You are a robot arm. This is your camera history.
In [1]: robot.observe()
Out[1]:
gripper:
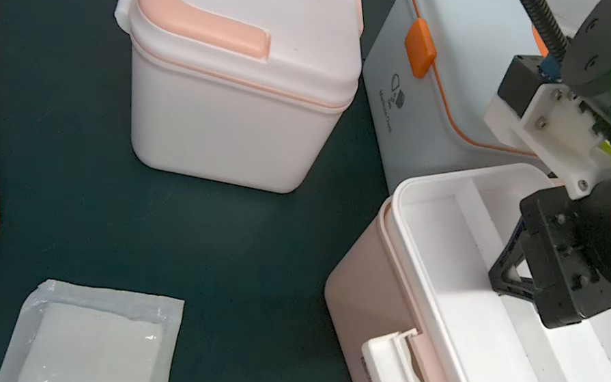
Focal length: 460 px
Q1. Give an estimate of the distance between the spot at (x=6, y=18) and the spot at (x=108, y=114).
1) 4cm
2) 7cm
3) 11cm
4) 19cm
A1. 3

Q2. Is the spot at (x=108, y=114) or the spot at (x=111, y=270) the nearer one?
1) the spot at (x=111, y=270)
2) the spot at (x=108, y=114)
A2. 1

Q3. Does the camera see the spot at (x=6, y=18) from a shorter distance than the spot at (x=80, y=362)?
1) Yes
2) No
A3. 2

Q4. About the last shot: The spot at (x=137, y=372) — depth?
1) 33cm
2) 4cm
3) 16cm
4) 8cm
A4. 1

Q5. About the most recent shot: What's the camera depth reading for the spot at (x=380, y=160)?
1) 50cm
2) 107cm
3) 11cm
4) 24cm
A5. 1

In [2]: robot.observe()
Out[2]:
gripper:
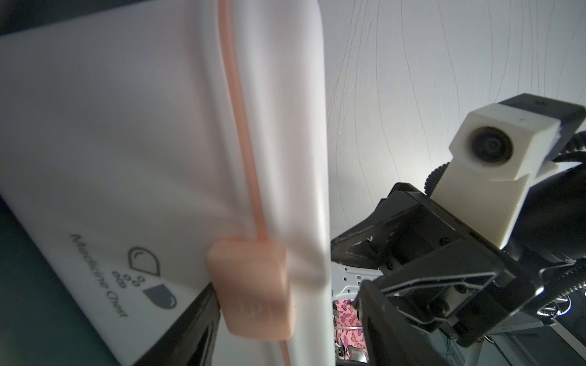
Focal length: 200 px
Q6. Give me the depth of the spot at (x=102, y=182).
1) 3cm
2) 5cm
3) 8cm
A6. 3

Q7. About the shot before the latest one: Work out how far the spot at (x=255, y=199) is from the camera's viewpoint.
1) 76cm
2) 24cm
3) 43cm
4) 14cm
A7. 3

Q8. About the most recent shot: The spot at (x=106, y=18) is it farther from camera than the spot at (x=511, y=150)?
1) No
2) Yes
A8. 1

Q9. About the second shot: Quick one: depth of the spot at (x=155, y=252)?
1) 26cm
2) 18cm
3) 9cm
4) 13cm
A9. 3

